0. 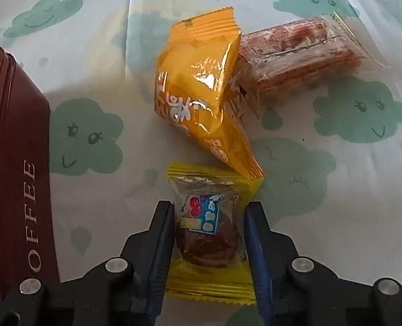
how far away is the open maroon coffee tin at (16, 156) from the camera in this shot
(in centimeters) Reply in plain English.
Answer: Looks like 10.9 cm.
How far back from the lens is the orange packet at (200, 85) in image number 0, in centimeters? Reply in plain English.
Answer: Roughly 10.9 cm from the viewpoint.
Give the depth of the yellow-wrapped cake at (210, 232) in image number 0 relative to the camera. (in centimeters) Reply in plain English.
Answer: The yellow-wrapped cake at (210, 232) in image number 0 sits about 10.5 cm away.
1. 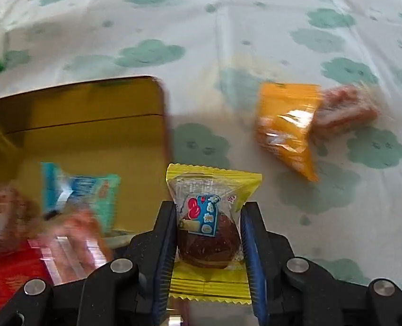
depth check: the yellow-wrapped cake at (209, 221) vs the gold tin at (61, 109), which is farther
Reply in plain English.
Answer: The gold tin is further.
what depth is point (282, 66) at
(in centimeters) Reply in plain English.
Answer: It's 27.0 cm away.
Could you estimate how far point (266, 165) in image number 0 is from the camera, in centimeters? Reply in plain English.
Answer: Depth: 13.8 cm.
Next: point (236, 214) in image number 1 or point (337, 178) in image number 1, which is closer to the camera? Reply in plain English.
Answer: Point (236, 214) in image number 1, I think.
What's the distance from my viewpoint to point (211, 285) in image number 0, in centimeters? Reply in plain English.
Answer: 10.2 cm from the camera.
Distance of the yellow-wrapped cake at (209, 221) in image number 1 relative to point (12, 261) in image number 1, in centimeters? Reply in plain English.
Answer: Estimated: 15.9 cm.
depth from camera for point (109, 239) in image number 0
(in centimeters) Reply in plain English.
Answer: That's 12.8 cm.
